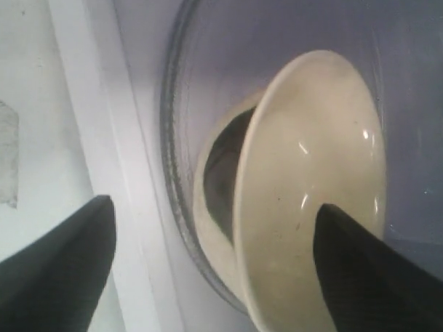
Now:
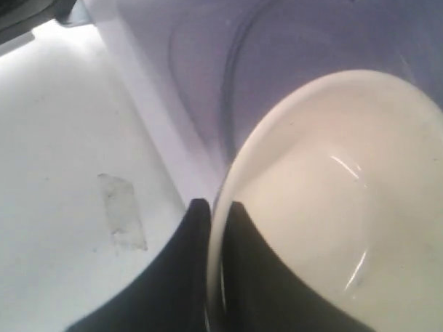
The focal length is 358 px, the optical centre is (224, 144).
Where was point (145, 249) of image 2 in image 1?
[13, 206]
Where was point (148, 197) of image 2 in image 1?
[37, 140]
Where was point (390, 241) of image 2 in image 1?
hidden
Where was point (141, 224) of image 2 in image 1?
[16, 172]
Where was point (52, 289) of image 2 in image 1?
out of view
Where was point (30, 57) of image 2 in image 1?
out of view
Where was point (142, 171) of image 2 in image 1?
[37, 103]
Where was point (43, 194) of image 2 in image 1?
out of view
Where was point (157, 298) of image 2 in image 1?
on the gripper
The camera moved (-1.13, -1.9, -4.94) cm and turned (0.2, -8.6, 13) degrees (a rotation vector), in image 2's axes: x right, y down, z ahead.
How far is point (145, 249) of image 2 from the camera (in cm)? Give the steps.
Same point in image 1: (13, 206)
Lens distortion: small
With the camera's turn undone = (13, 206) rotated by (-0.2, 8.6, -13) degrees = (97, 240)
Disparity in x = 97 − 145 = -48 px
Pixels from centre = 97 − 224 = -127 px
Depth = (focal length × move right − pixels from centre × move ahead) ÷ disparity = (358 × (-1.13) − (-127) × (-4.94)) ÷ (-48) = (-404.54 − 627.38) ÷ (-48) = -1031.92 ÷ (-48) = 21.5 cm
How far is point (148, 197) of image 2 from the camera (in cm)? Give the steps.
Same point in image 1: (37, 140)
Lens distortion: small
With the camera's turn undone = (37, 140) rotated by (-0.2, 8.6, -13) degrees = (104, 175)
Disparity in x = 104 − 148 = -44 px
Pixels from centre = 104 − 224 = -120 px
Depth = (focal length × move right − pixels from centre × move ahead) ÷ disparity = (358 × (-1.13) − (-120) × (-4.94)) ÷ (-44) = (-404.54 − 592.8) ÷ (-44) = -997.34 ÷ (-44) = 22.7 cm
